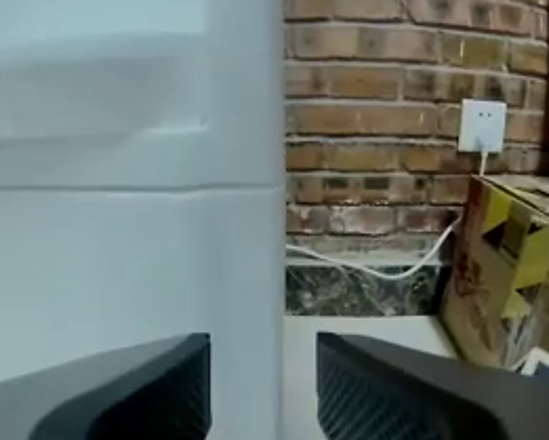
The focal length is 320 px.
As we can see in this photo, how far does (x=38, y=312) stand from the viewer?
0.481ft

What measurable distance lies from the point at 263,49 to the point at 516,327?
0.465 meters

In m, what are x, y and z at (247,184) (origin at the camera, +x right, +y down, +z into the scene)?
(-0.010, -0.013, 0.119)

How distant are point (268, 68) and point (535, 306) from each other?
42.5 cm

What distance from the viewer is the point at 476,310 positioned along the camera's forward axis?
461 mm

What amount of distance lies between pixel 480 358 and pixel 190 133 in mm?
545

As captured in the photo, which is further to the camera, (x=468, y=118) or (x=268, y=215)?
(x=468, y=118)

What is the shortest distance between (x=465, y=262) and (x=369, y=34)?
1.346 feet

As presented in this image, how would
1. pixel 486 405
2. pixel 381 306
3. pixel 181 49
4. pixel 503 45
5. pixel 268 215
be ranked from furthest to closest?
pixel 381 306 > pixel 503 45 > pixel 268 215 > pixel 181 49 > pixel 486 405

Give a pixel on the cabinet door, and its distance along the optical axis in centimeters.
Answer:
(102, 270), 13.4 centimeters

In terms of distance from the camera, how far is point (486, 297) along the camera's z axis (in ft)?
1.430

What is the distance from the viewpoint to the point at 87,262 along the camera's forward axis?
133 mm

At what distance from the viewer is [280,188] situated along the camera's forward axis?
0.403 feet

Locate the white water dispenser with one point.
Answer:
(59,64)

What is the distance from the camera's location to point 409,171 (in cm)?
52.3

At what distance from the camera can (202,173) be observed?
117 millimetres

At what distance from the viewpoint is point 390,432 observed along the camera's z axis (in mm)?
80

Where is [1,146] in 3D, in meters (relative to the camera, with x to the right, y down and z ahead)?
(-0.114, -0.028, 0.104)

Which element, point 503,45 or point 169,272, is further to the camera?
point 503,45
